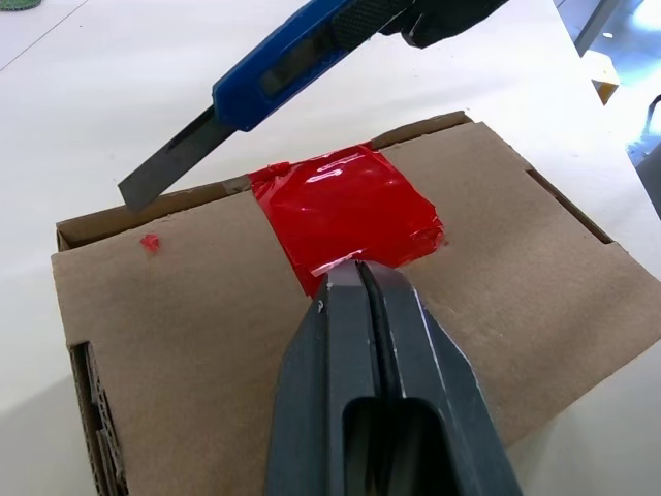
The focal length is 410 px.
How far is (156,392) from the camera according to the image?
3.41 inches

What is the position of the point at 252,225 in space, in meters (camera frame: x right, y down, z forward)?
(-0.022, -0.007, 0.117)

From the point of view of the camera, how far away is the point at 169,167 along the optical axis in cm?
12.0

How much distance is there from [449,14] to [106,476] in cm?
13.1

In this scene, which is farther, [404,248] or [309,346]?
[404,248]

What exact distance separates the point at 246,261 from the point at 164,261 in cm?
2.2

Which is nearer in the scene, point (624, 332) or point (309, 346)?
point (309, 346)

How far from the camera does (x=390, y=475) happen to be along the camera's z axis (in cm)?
6.2

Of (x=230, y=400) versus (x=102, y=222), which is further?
(x=102, y=222)

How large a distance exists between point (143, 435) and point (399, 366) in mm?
55

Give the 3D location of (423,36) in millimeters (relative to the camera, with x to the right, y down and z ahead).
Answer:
(26, -59, 111)

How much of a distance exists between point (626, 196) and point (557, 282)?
15.4cm

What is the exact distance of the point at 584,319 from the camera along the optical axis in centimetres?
10.5

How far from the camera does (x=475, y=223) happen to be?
121 millimetres

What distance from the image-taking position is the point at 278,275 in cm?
10.8

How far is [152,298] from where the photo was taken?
10.2 cm

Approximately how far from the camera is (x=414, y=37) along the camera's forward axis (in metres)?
0.11
